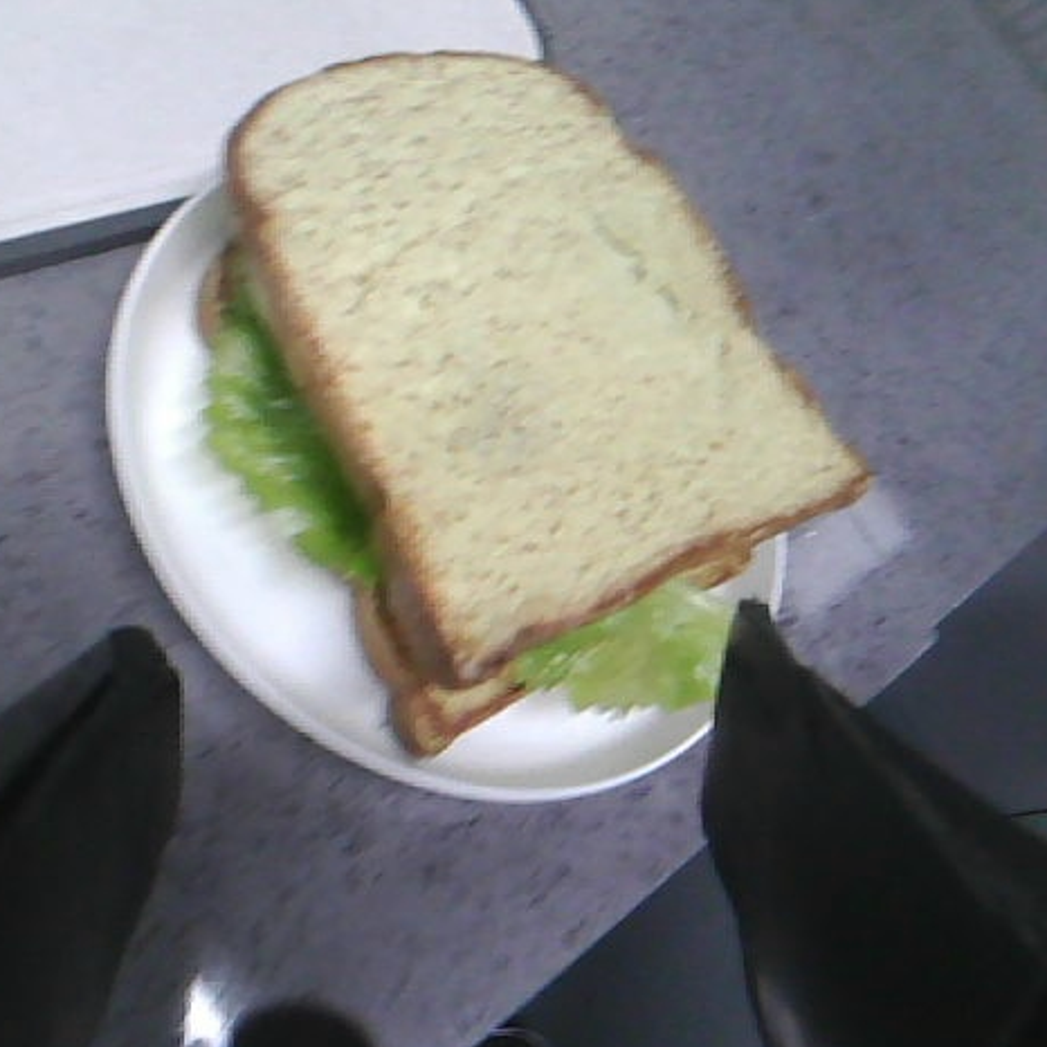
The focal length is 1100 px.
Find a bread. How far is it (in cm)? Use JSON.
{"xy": [558, 414], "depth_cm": 23.2}
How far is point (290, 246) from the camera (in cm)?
22.7
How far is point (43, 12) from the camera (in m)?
0.288
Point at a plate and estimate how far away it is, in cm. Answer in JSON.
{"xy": [270, 612], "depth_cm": 25.4}
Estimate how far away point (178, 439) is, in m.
0.260
